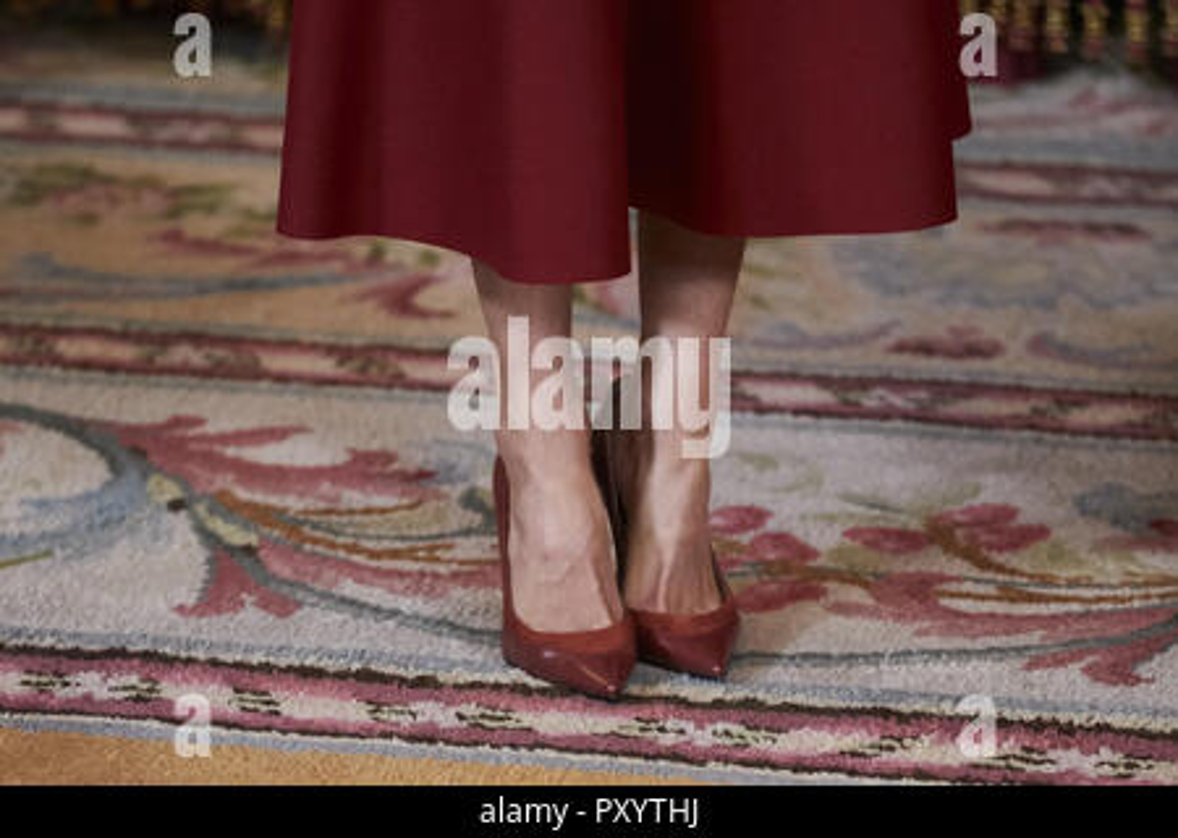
<question>What is the depth value of pixel column 1064, row 451?</question>
<answer>~2.16m.</answer>
<question>Check whether the distance from the camera to pixel column 142, row 569 exceeds 3.8m. Yes or no?</question>
<answer>No.</answer>
<question>I'm trying to tell which is farther from the camera, pixel column 221, row 373 or the brown leather high heel shoe located at column 671, row 627.</question>
<answer>Pixel column 221, row 373.</answer>
